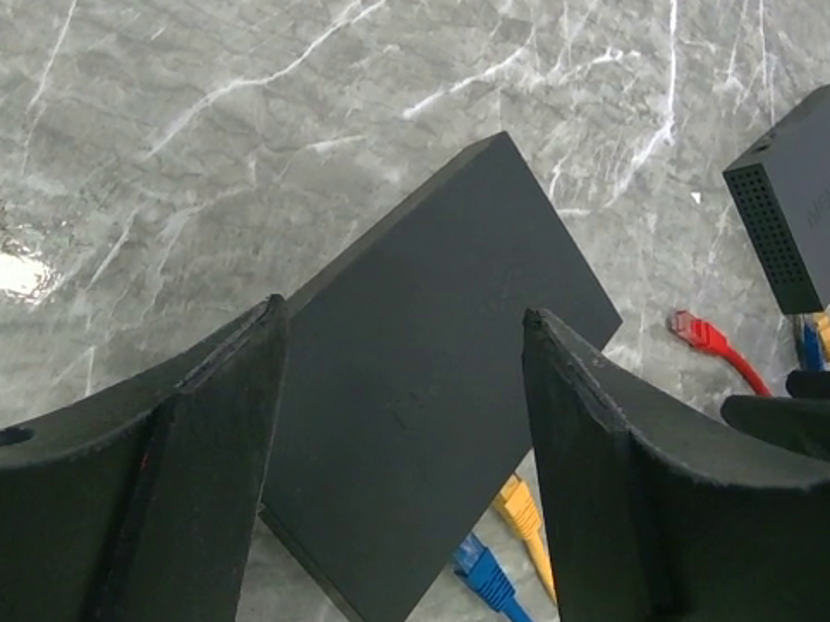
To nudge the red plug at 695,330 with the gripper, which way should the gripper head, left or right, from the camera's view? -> Right
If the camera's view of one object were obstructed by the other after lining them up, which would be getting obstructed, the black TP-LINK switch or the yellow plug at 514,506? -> The black TP-LINK switch
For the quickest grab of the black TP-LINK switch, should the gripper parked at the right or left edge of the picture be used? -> Right
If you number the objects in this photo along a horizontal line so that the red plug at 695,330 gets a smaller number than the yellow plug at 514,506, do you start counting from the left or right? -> Right
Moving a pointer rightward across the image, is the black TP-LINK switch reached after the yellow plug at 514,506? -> Yes
